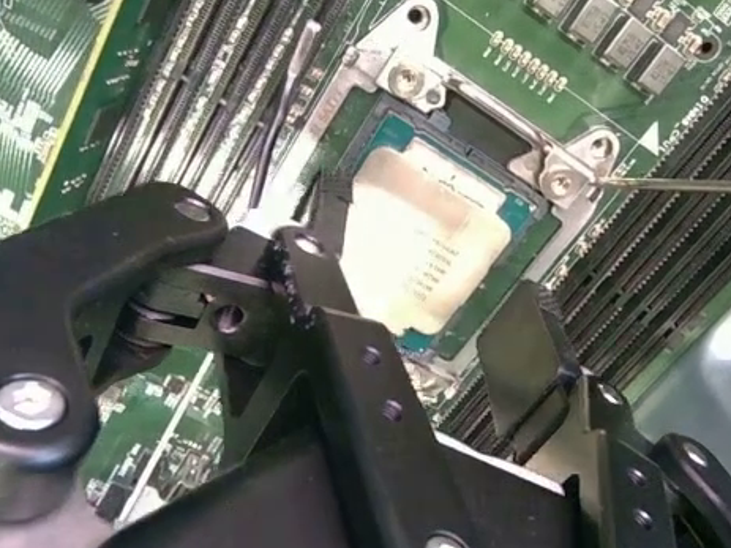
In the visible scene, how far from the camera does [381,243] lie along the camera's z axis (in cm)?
16.4

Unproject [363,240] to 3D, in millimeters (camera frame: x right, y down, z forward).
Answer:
(0, -9, 163)

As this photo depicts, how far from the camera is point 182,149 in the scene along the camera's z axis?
0.161 metres

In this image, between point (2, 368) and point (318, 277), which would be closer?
point (2, 368)

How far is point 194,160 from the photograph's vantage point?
162mm

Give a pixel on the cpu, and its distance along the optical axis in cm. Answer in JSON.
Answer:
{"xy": [428, 234], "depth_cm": 16.2}

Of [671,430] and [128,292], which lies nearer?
[128,292]

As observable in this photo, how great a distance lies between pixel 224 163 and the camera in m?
0.162

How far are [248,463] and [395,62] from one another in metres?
0.106

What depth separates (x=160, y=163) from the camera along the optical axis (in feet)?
0.533

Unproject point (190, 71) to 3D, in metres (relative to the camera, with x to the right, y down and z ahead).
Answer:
(-0.042, -0.049, 0.153)

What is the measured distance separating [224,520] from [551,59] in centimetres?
13.1

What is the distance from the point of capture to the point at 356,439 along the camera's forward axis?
0.238 feet

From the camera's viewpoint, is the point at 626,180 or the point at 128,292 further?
the point at 626,180

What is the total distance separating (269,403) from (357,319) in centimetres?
1.9

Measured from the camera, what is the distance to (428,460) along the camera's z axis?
2.93 inches

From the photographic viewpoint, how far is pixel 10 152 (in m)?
0.165

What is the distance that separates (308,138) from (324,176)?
0.017 m
